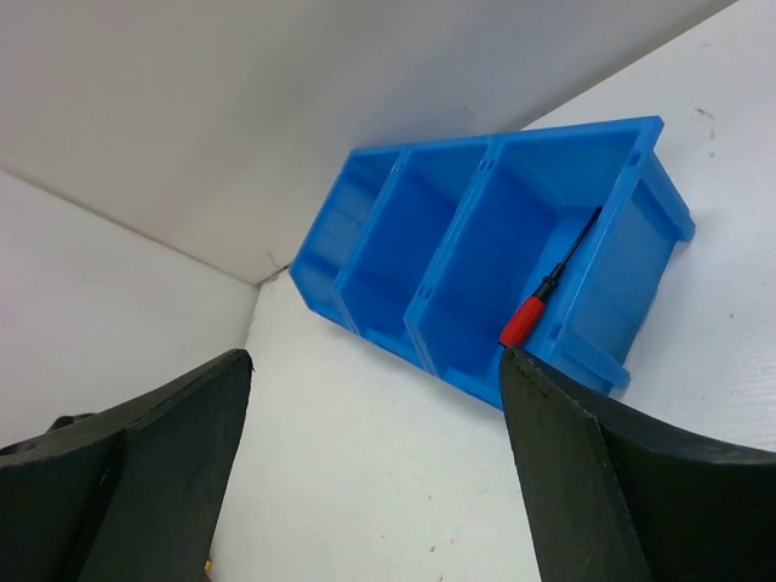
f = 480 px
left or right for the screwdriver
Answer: Right, no doubt.
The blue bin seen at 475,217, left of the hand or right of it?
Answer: Right, that's it.
